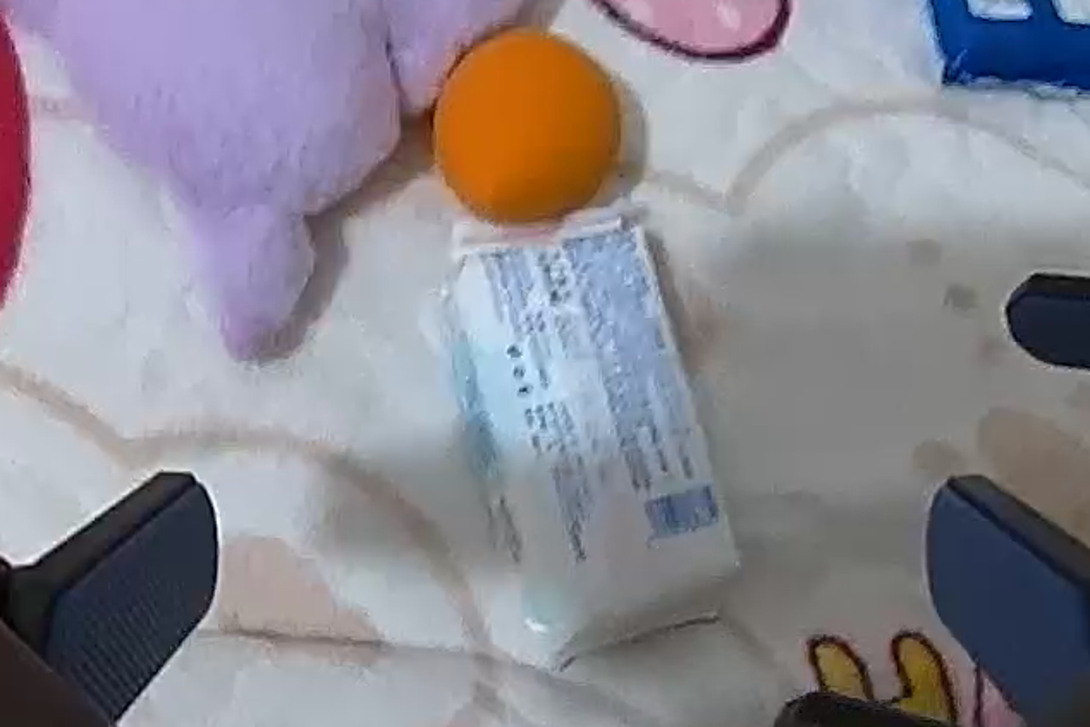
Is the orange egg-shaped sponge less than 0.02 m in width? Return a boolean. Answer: False
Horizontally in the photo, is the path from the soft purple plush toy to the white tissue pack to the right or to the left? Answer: Right
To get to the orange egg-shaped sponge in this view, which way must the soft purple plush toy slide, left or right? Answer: Right
